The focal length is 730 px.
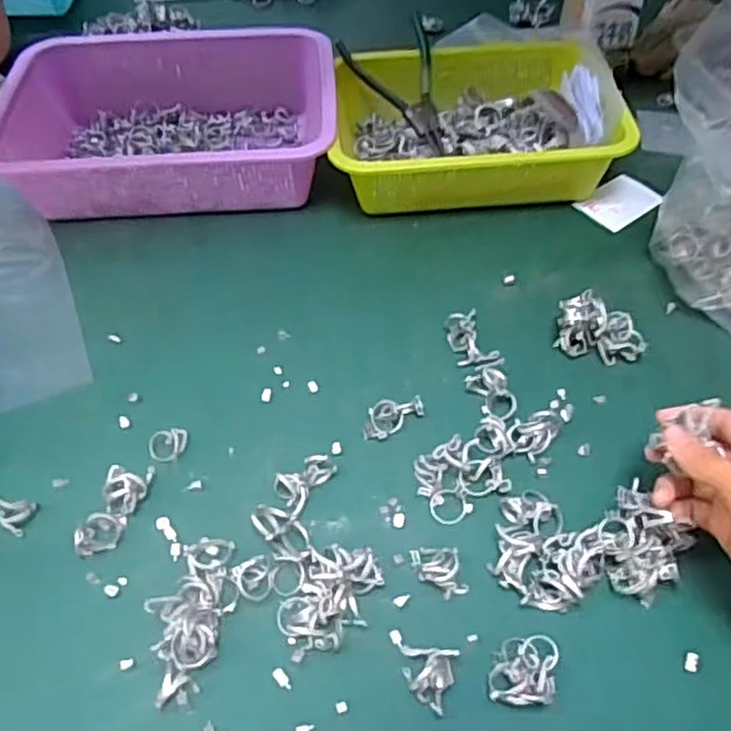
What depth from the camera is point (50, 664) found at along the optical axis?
1.365 ft

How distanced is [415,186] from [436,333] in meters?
0.168

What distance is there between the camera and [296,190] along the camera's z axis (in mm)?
668

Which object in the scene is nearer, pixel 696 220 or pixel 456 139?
pixel 696 220

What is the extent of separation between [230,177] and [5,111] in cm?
20.4

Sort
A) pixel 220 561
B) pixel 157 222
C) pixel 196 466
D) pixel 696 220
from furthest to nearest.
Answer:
pixel 157 222 > pixel 696 220 > pixel 196 466 > pixel 220 561

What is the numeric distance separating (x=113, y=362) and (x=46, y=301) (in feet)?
0.322

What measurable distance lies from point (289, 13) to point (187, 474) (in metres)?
0.703

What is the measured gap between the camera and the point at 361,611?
0.427 metres

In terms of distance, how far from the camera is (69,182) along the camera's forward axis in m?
0.660

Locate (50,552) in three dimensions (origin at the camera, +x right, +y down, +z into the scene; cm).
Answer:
(-19.7, 11.7, 46.3)

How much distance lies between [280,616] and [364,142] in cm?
47.2

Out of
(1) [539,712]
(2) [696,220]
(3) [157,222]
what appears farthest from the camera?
(3) [157,222]

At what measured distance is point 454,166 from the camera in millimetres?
669

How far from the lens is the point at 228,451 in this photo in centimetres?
51.1

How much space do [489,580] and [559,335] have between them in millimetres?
208

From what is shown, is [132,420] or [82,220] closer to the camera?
[132,420]

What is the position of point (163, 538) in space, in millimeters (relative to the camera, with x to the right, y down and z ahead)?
(-127, 109, 465)

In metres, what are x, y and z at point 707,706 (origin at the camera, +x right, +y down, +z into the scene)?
(0.182, 0.182, 0.388)

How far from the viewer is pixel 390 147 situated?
0.716 m

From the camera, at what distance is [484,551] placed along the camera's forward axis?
448mm

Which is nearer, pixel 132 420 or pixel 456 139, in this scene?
pixel 132 420

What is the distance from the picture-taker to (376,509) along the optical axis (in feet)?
1.563
